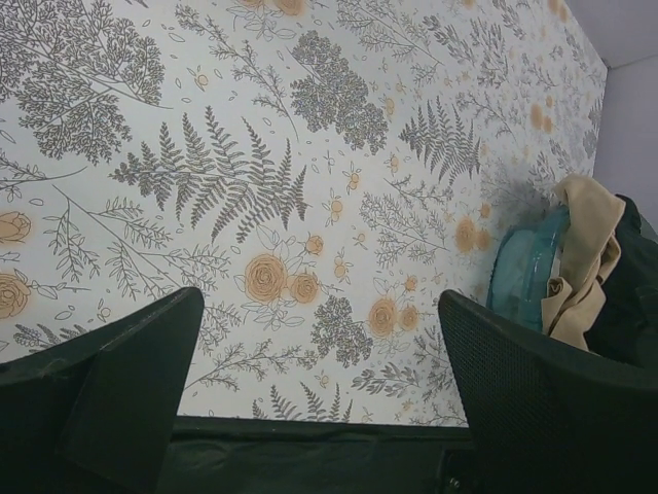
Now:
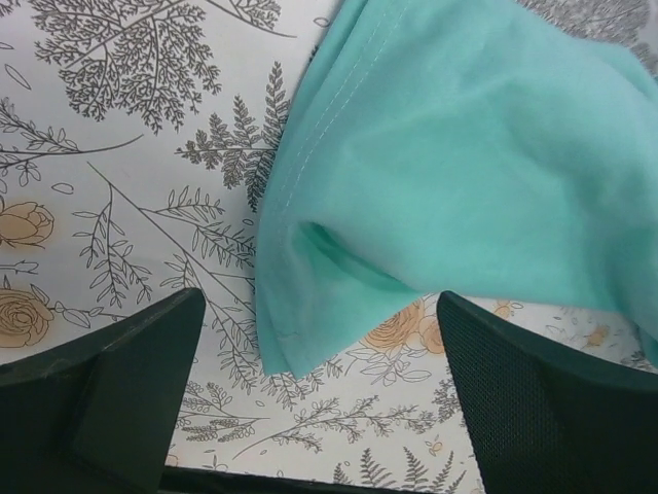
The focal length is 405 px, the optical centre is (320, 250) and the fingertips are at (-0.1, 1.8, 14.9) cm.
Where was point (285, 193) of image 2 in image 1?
[181, 198]
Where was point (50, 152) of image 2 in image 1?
[28, 180]
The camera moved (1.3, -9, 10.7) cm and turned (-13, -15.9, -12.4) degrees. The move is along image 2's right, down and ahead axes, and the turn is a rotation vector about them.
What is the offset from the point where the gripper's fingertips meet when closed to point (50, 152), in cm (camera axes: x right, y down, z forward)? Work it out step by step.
Match in image 1: (28, 180)
Lens distortion: small
Corrected for the turn = (28, 180) rotated by (13, 15.9, 12.4) degrees = (187, 50)
Disparity in x = 187 - 50 = 137 px
Pixels from centre = 187 - 320 = -133 px
Depth = (focal length * move right - pixels from centre * move ahead) / disparity = (405 * 1.3 - (-133) * 10.7) / 137 = (526.5 - (-1423.1)) / 137 = 1949.6 / 137 = 14.2 cm
Right of the camera = (x - centre x) * depth / focal length = (50 - 320) * 14.2 / 405 = -9.5 cm
Down from the camera = (y - centre y) * depth / focal length = (152 - 250) * 14.2 / 405 = -3.4 cm
From the fingertips = (right, down, depth) - fingertips = (-9.5, -3.4, 14.2) - (-0.1, 1.8, 14.9) = (-9.4, -5.2, -0.7) cm
Would closing now pinch that exact spot? no
